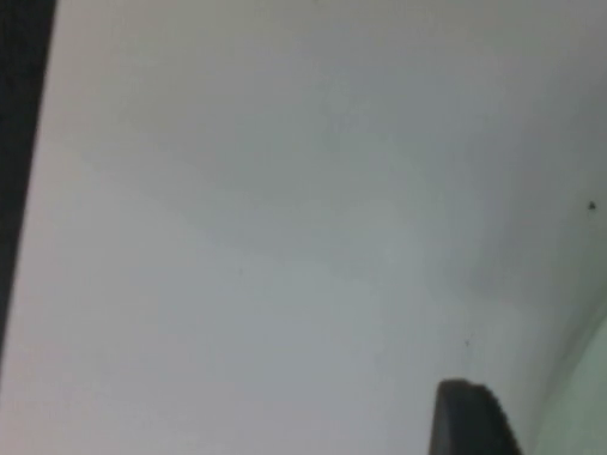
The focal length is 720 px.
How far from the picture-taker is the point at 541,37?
17.7 cm

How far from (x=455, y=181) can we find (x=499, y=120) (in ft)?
0.059

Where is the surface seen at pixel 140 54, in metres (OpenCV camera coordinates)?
(-0.040, -0.043, 0.182)

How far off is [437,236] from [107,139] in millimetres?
85

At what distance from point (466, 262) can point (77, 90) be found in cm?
10.5

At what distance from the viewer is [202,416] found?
7.18 inches

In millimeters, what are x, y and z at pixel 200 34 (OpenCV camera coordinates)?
(-25, -47, 181)

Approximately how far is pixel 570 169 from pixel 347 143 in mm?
54

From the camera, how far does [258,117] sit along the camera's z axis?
181 millimetres

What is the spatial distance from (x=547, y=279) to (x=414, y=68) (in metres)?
0.061

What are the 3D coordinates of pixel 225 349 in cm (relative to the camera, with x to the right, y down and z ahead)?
(-2.0, 3.1, 18.1)

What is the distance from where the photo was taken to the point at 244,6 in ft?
0.593

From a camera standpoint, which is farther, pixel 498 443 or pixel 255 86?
pixel 255 86

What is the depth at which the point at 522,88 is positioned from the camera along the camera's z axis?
0.581 ft

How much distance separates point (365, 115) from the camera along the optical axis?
0.588 feet

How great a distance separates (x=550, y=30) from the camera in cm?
17.7

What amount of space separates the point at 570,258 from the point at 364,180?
0.175 ft

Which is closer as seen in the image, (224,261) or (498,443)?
(498,443)

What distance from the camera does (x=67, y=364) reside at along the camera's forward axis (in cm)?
18.3

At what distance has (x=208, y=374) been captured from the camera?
7.15 inches
